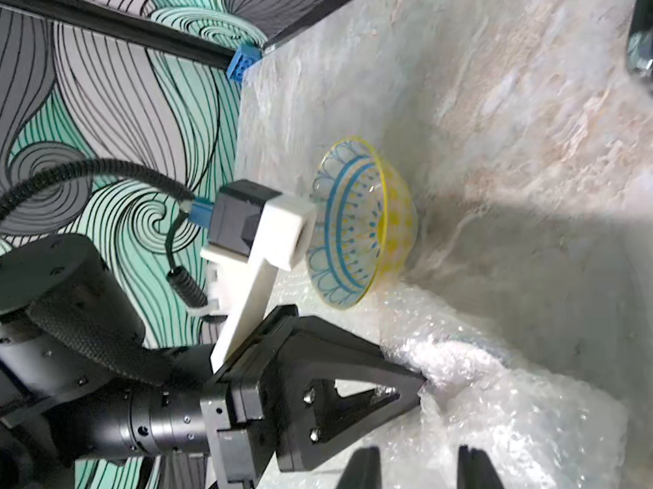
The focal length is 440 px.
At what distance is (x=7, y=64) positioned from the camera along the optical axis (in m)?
0.66

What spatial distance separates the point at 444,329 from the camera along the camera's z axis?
0.23 meters

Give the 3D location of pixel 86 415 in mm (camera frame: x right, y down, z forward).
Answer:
(-126, 86, 271)

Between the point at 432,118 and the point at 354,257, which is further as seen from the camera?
the point at 354,257

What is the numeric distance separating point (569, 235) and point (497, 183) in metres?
0.06

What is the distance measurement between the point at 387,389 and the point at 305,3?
46.2 centimetres

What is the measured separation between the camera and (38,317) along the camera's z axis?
0.23 metres

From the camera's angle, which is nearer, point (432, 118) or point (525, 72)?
point (525, 72)

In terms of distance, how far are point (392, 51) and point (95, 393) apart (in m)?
0.32

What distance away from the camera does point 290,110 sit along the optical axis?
0.57m

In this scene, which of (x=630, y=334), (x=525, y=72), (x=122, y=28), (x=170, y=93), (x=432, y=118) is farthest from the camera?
(x=170, y=93)

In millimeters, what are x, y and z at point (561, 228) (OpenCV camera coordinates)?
(134, -8, 228)

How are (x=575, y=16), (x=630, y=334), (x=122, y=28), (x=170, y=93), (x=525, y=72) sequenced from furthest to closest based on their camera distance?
(x=170, y=93)
(x=122, y=28)
(x=525, y=72)
(x=575, y=16)
(x=630, y=334)

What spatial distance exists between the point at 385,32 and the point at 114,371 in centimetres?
33.1

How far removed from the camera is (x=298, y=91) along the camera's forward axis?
554mm

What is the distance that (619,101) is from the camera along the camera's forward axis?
20.4cm

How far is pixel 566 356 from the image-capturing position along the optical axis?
0.22 metres

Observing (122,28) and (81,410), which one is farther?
(122,28)

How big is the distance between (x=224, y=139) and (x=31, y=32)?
27.6 centimetres

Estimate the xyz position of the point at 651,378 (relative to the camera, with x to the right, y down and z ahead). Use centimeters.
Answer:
(15.3, 5.9, 18.5)

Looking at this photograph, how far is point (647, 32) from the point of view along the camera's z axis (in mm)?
140

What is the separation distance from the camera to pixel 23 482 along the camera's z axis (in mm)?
257

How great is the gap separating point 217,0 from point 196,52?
15.6cm
